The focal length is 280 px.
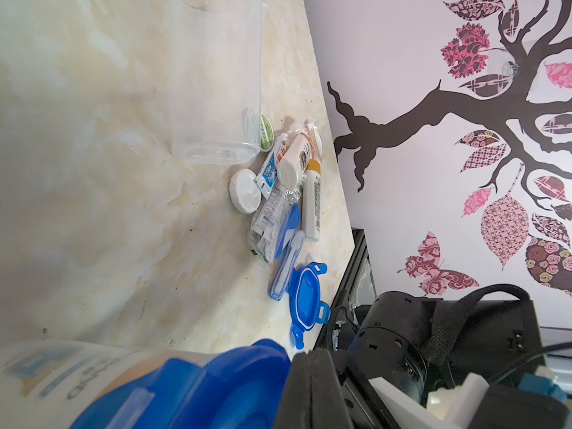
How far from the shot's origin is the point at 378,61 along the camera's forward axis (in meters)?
0.590

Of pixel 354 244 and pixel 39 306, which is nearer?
pixel 39 306

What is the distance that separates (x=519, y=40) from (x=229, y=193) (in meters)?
0.584

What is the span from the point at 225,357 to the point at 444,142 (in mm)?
649

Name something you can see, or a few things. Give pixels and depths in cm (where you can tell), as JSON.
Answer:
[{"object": "yellow cap", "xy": [313, 166]}, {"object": "toothpaste tube", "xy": [272, 169], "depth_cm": 35.1}, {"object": "empty clear canister", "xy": [214, 75]}, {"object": "blue toothbrush", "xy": [288, 255], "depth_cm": 37.9}, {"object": "white bottle", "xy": [43, 378], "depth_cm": 11.9}, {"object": "round white tub", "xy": [245, 190], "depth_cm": 31.2}]

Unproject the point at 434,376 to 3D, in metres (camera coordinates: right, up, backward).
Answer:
(0.109, -0.111, -0.201)

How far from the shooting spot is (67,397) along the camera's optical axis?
10.6cm

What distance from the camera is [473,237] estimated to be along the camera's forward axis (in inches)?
25.27

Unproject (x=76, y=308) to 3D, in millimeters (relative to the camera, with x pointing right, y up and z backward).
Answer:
(-122, -51, -177)

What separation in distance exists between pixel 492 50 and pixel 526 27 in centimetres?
5.7

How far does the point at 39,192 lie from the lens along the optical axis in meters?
0.165

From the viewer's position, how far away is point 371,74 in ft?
1.989

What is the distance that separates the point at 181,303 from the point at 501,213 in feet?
2.208

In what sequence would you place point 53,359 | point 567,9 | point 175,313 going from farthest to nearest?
point 567,9 > point 175,313 > point 53,359

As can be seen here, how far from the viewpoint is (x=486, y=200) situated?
23.62 inches

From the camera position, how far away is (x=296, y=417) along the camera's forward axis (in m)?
0.067

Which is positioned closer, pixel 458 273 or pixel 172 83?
pixel 172 83

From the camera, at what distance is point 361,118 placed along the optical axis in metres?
0.651
